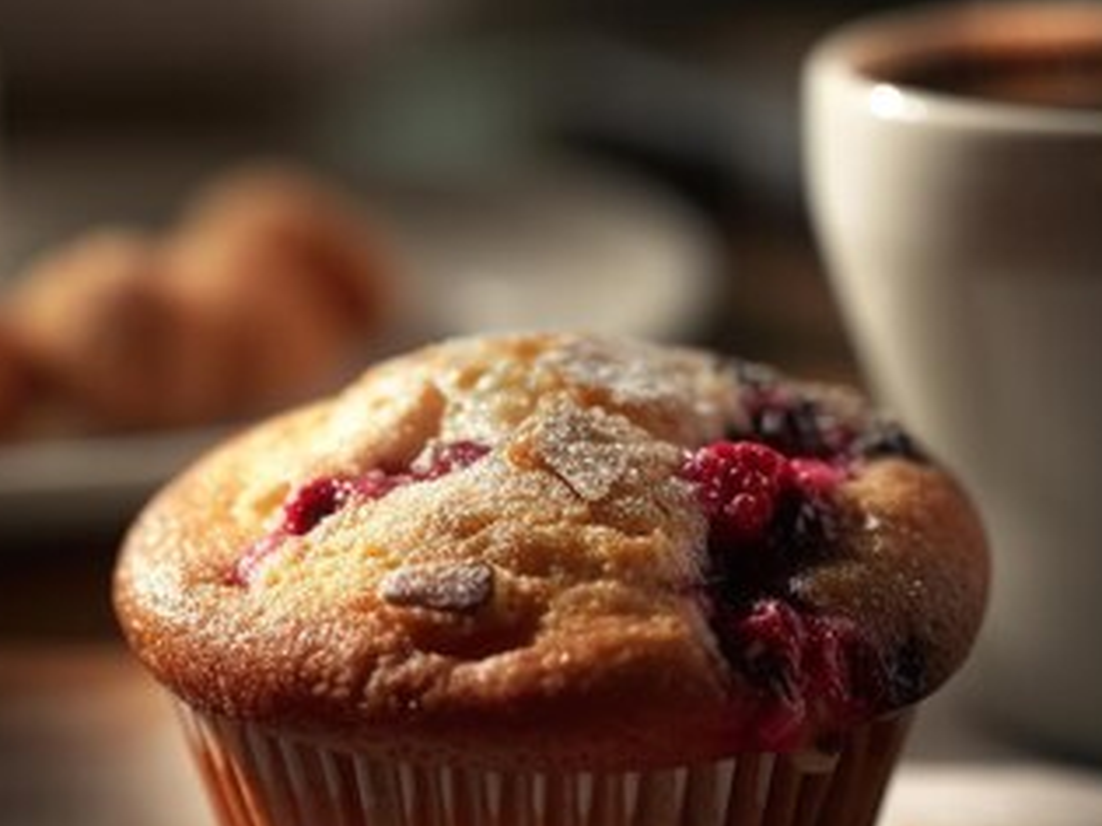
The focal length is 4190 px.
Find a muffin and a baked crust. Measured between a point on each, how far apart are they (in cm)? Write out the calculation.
Muffin: pixel (557, 670), depth: about 34.6 cm
Baked crust: pixel (530, 558), depth: about 35.6 cm
Difference across the image: about 0.9 cm
Depth difference = 35.6 - 34.6 = 1.0 cm
Distance = sqrt(difference across the image^2 + depth difference^2) = sqrt(0.9^2 + 1.0^2) = 1.3 cm
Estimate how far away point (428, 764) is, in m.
0.351
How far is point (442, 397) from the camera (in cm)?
37.9
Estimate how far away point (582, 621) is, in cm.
34.9
